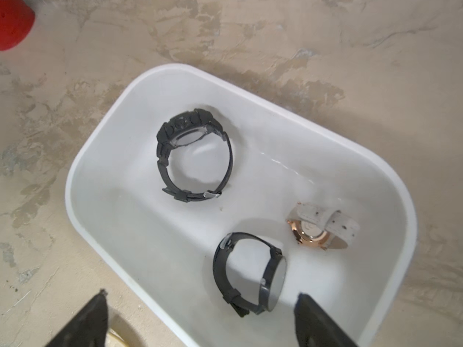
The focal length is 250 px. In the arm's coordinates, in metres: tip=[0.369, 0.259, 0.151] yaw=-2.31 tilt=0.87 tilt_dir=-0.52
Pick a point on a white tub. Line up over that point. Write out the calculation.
White tub: pixel (155, 236)
Spot straight below the gripper: (238, 294)
Gap right in the picture ≈ -0.083 m
Gap up in the picture ≈ 0.048 m
Picture right, in the arm's axes = (cos(yaw), sin(yaw)) = (cos(-2.31), sin(-2.31)) = (-0.674, -0.739)
Picture up, in the arm's axes = (-sin(yaw), cos(yaw)) = (0.739, -0.674)
Move = gap right × picture right + gap up × picture up = -0.083 × (-0.674, -0.739) + 0.048 × (0.739, -0.674) = (0.091, 0.029) m
Goal = tip + move = (0.369, 0.259) + (0.091, 0.029) = (0.460, 0.288) m
Length of the move = √(0.091² + 0.029²) = 0.096 m
Already lined up (within 0.02 m)? 0.096 ≥ 0.02, so no
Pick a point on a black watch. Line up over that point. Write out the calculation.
Black watch: pixel (189, 126)
Spot straight below the gripper: (238, 294)
Gap right in the picture ≈ -0.036 m
Gap up in the picture ≈ 0.134 m
Picture right, in the arm's axes = (cos(yaw), sin(yaw)) = (cos(-2.31), sin(-2.31)) = (-0.674, -0.739)
Picture up, in the arm's axes = (-sin(yaw), cos(yaw)) = (0.739, -0.674)
Move = gap right × picture right + gap up × picture up = -0.036 × (-0.674, -0.739) + 0.134 × (0.739, -0.674) = (0.123, -0.064) m
Goal = tip + move = (0.369, 0.259) + (0.123, -0.064) = (0.492, 0.195) m
Length of the move = √(0.123² + (-0.064)²) = 0.139 m
Already lined up (within 0.02 m)? 0.139 ≥ 0.02, so no
